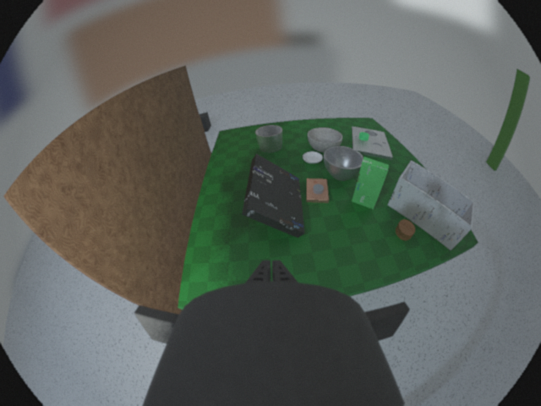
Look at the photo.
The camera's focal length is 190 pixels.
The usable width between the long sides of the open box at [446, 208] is 9.8cm.
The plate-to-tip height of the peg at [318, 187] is 1.0cm.
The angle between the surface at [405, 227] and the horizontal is 1 degree.
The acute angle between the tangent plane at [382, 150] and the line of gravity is 86 degrees.
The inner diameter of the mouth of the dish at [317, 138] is 11.3cm.
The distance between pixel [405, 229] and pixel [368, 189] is 12.8cm.
